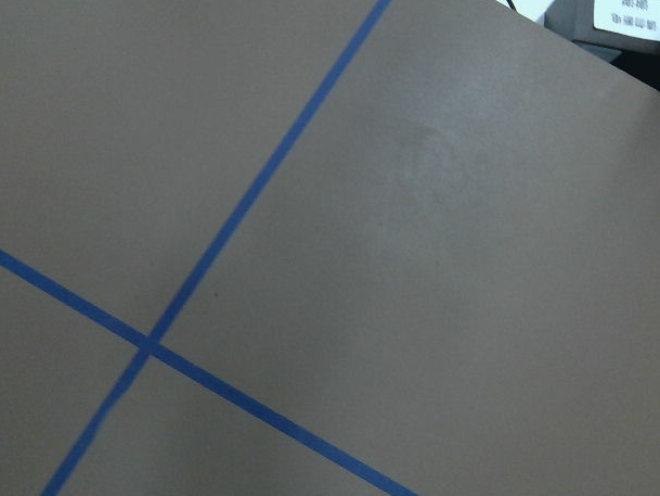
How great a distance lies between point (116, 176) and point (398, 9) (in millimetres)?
262

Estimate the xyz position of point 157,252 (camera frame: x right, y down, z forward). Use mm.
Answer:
(-127, 3, 370)

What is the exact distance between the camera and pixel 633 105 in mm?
417

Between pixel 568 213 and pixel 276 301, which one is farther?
pixel 568 213

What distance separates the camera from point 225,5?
0.400 m

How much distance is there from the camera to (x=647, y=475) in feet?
1.236

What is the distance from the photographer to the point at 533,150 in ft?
1.326

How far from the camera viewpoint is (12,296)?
1.172 feet

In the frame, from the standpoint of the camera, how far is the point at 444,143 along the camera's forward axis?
39.9 centimetres

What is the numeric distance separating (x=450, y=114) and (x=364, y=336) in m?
0.190

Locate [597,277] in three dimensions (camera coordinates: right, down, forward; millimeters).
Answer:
(212, 23, 394)

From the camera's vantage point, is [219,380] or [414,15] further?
[414,15]

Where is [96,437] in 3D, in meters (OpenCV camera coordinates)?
(-0.163, 0.133, 0.350)

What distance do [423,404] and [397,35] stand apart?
0.292 metres

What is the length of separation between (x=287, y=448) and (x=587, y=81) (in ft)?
1.244

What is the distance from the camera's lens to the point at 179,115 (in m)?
0.384

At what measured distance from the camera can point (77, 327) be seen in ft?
1.175

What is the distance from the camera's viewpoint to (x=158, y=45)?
0.391 metres

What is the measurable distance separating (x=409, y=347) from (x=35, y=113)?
0.332 metres

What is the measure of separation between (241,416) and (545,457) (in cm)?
22.8
